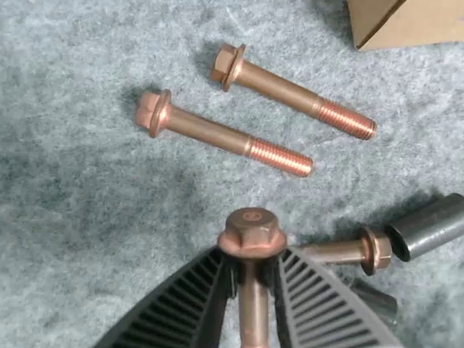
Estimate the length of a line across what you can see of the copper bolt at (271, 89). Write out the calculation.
Physical span ≈ 6.3 cm
Opposite edges: (217, 57), (342, 131)
Apparent span = √((342 - 217)² + (131 - 57)²) = 145 px
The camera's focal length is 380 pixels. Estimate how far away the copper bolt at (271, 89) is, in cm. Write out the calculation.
Depth = focal length · physical span / apparent span = 380 · 6.3 / 145 = 16.5 cm
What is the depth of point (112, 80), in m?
0.160
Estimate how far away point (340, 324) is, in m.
0.086
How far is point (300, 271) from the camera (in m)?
0.108
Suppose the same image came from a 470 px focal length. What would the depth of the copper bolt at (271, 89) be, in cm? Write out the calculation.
Depth = focal length · physical span / apparent span = 470 · 6.3 / 145 = 20.4 cm
